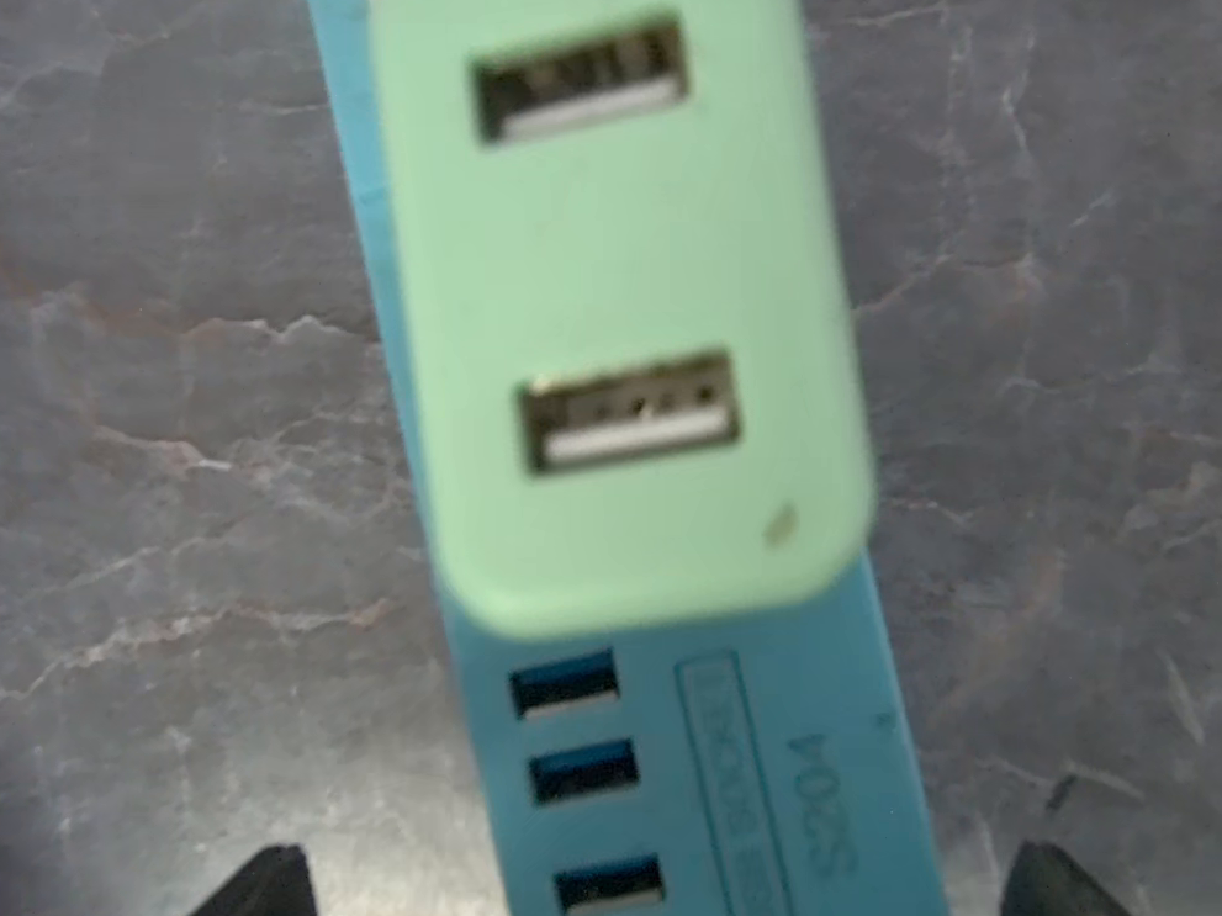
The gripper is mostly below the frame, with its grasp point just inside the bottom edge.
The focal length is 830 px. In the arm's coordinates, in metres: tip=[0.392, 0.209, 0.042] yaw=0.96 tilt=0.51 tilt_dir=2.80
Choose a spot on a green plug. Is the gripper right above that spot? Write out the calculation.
Green plug: pixel (613, 248)
Spot straight below the gripper: (644, 896)
Error right in the image ≈ 0.005 m (measured parallel to the ground, though from here the point appears left of the landing spot)
Error up in the image ≈ 0.059 m
Image right, in the arm's axes = (cos(yaw), sin(yaw)) = (cos(0.96), sin(0.96)) = (0.574, 0.819)
Image up, in the arm's axes = (-sin(yaw), cos(yaw)) = (-0.819, 0.574)
Move = error right × image right + error up × image up = 0.005 × (0.574, 0.819) + 0.059 × (-0.819, 0.574) = (-0.045, 0.038) m
New position = tip + move = (0.392, 0.209) + (-0.045, 0.038) = (0.347, 0.247) m
Distance to move = √((-0.045)² + 0.038²) = 0.059 m
Lined up (within 0.02 m)? 0.059 ≥ 0.02, so no
